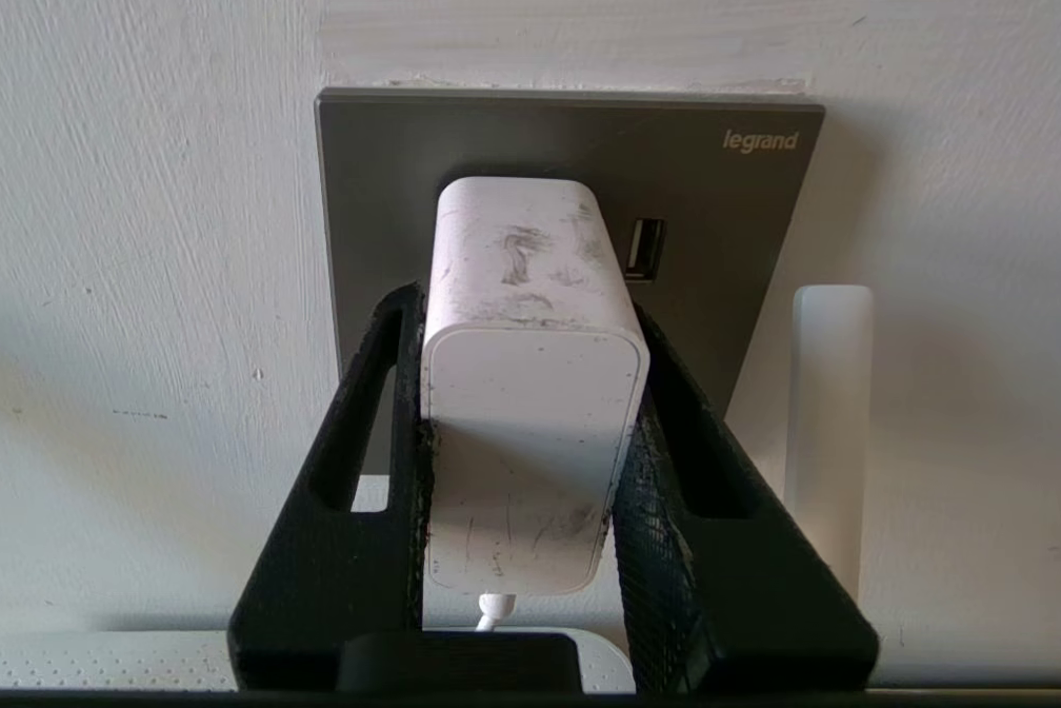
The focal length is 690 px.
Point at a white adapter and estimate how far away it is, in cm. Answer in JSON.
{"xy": [529, 372], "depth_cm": 9.4}
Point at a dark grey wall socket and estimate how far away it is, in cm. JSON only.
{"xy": [723, 213], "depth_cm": 13.1}
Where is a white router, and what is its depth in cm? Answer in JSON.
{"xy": [81, 662], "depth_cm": 20.1}
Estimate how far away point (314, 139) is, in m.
0.131
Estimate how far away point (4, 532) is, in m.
0.193
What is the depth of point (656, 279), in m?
0.139
